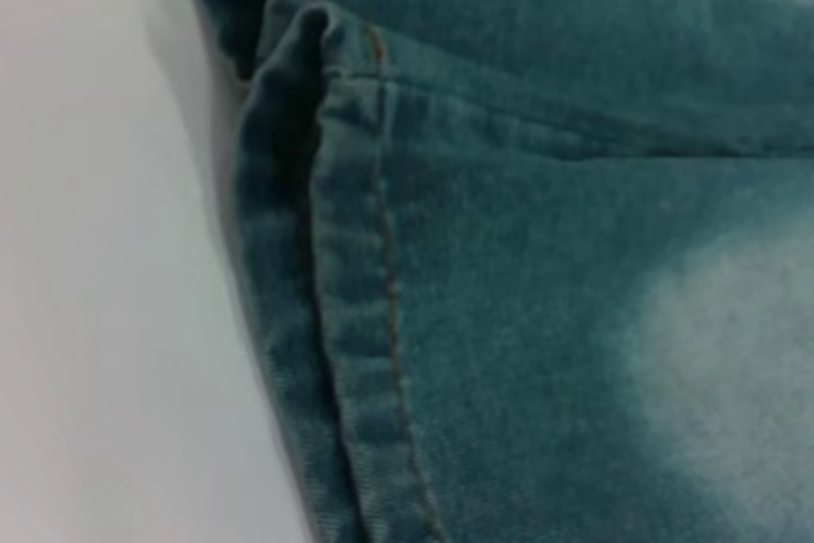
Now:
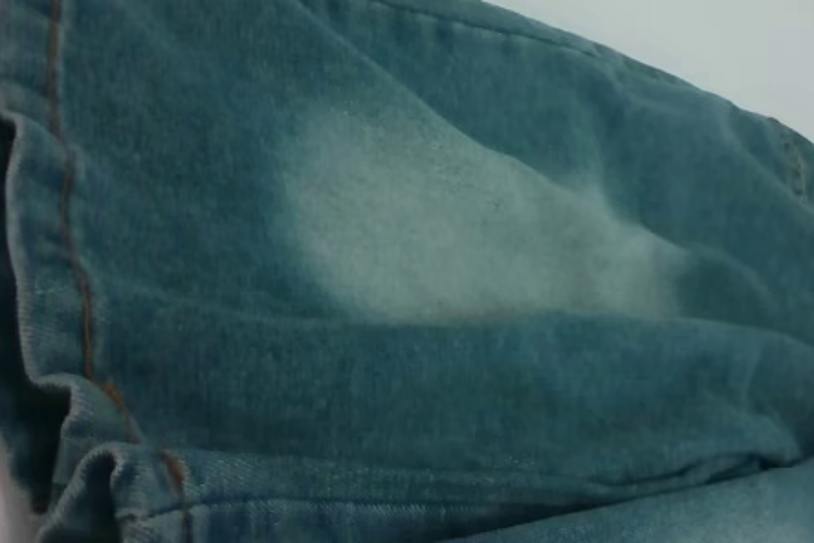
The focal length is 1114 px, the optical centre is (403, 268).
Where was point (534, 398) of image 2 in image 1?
[685, 60]
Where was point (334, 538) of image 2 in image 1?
[500, 143]
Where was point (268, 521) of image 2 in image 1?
[445, 115]
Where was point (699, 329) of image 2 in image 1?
out of view
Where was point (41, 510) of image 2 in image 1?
[246, 77]
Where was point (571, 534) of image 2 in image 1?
[716, 174]
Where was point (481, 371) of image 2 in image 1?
[637, 24]
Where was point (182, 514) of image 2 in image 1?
[378, 85]
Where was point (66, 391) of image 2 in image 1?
out of view
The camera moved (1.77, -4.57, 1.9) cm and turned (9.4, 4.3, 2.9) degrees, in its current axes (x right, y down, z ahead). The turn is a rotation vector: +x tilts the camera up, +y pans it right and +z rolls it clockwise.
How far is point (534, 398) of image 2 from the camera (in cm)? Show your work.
Match in image 1: (685, 60)
Lens distortion: small
Without the rotation = (685, 60) rotated by (-9.4, -4.3, -2.9) degrees = (587, 236)
Disparity in y = 236 - 398 = -162 px
Pixels from centre = 236 - 268 = -32 px
Depth = (focal length * move down - pixels from centre * move ahead) / disparity = (1114 * (-4.57) - (-32) * 1.9) / (-162) = (-5090.98 - (-60.8)) / (-162) = -5030.18 / (-162) = 31.1 cm
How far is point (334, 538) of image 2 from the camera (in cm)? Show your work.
Match in image 1: (500, 143)
Lens distortion: small
Without the rotation = (500, 143) rotated by (-9.4, -4.3, -2.9) degrees = (414, 324)
Disparity in y = 324 - 538 = -214 px
Pixels from centre = 324 - 268 = 56 px
Depth = (focal length * move down - pixels from centre * move ahead) / disparity = (1114 * (-4.57) - 56 * 1.9) / (-214) = (-5090.98 - 106.4) / (-214) = -5197.38 / (-214) = 24.3 cm
